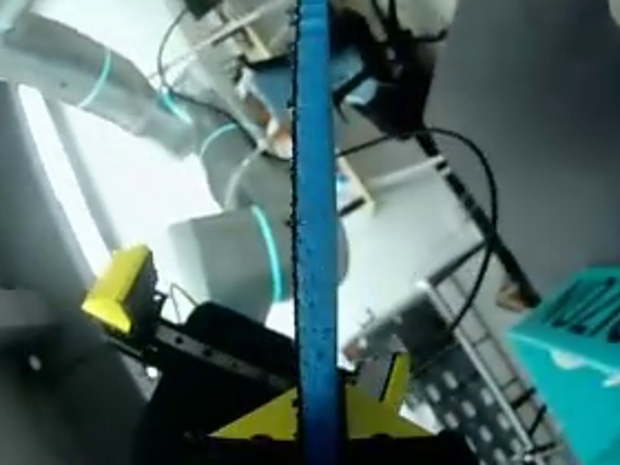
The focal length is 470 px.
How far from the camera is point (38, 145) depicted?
306.2 centimetres

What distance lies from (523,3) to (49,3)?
16.001 ft

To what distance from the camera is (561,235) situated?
0.630 meters

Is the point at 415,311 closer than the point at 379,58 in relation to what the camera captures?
No

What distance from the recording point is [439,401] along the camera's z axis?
8.750ft

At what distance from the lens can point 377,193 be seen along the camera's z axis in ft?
10.595

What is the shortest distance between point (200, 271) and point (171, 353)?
185 millimetres

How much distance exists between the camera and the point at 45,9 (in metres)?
3.771

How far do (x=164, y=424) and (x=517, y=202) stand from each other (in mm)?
672

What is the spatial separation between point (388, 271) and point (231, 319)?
9.814ft

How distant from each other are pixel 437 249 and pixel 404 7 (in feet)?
5.315

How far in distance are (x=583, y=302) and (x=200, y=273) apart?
44.0 centimetres

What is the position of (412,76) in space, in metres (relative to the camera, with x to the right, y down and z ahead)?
(0.558, -0.848, 2.405)

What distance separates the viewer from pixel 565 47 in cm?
37.8

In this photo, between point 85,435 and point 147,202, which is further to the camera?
point 147,202

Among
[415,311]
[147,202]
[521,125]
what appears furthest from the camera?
[147,202]

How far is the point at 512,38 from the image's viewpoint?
454 millimetres

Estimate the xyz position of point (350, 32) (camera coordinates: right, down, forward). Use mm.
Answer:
(199, -993, 2166)

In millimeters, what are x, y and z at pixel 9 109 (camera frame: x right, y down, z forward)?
(-2521, -995, 3234)

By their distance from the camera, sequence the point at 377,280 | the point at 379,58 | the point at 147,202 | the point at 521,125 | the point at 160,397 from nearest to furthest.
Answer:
the point at 160,397, the point at 521,125, the point at 379,58, the point at 377,280, the point at 147,202

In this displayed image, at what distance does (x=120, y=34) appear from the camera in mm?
3623

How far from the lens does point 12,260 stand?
10.169 ft

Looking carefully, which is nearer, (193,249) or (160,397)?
(160,397)
